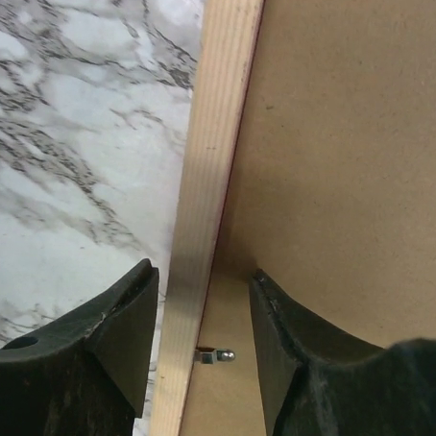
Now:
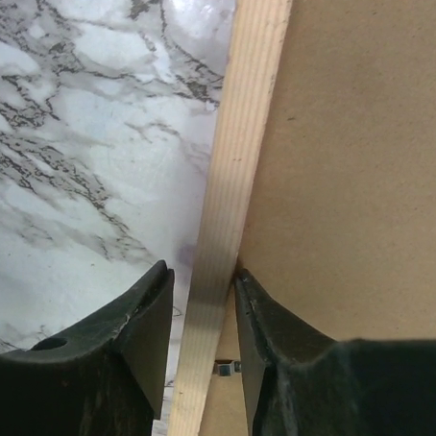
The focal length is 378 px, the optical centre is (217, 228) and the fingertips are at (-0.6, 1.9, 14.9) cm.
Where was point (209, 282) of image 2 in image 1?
[187, 269]
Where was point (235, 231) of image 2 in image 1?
[212, 220]
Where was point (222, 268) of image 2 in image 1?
[199, 255]
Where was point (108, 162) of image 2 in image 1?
[94, 148]
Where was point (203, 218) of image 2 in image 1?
[179, 205]
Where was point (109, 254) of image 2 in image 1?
[97, 237]
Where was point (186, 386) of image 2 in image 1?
[168, 371]
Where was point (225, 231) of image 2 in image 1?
[201, 219]
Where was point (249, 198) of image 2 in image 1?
[225, 187]
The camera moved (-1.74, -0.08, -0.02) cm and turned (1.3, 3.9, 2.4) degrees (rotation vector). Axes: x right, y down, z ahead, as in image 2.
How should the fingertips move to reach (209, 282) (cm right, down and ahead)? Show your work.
Match in image 1: (187, 269)
Lens distortion: small
Corrected for the turn = (187, 269) rotated by (-1.3, -3.9, -2.4) degrees = (163, 280)
Disparity in x = 163 − 209 = -46 px
Pixels from centre = 163 − 217 = -54 px
Depth = (focal length × move right − pixels from centre × move ahead) ÷ disparity = (378 × (-1.74) − (-54) × (-0.02)) ÷ (-46) = (-657.72 − 1.08) ÷ (-46) = -658.8 ÷ (-46) = 14.3 cm
Right of the camera = (x − centre x) × depth ÷ focal length = (209 − 217) × 14.3 ÷ 378 = -0.3 cm
Down from the camera = (y − centre y) × depth ÷ focal length = (282 − 228) × 14.3 ÷ 378 = 2.0 cm
Offset = (right, down, depth) − fingertips = (-0.3, 2.0, 14.3) − (-0.6, 1.9, 14.9) = (0.3, 0.1, -0.6) cm
If I closed now, would that point be between the fingertips? yes
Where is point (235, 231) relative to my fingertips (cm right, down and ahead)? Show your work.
Match in image 1: (212, 220)
Lens distortion: small
Corrected for the turn = (212, 220) rotated by (-1.3, -3.9, -2.4) degrees = (186, 229)
Disparity in x = 186 − 235 = -49 px
Pixels from centre = 186 − 217 = -31 px
Depth = (focal length × move right − pixels from centre × move ahead) ÷ disparity = (378 × (-1.74) − (-31) × (-0.02)) ÷ (-49) = (-657.72 − 0.62) ÷ (-49) = -658.34 ÷ (-49) = 13.4 cm
Right of the camera = (x − centre x) × depth ÷ focal length = (235 − 217) × 13.4 ÷ 378 = 0.6 cm
Down from the camera = (y − centre y) × depth ÷ focal length = (231 − 228) × 13.4 ÷ 378 = 0.1 cm
Offset = (right, down, depth) − fingertips = (0.6, 0.1, 13.4) − (-0.6, 1.9, 14.9) = (1.2, -1.8, -1.5) cm
If I closed now, would that point be between the fingertips? no
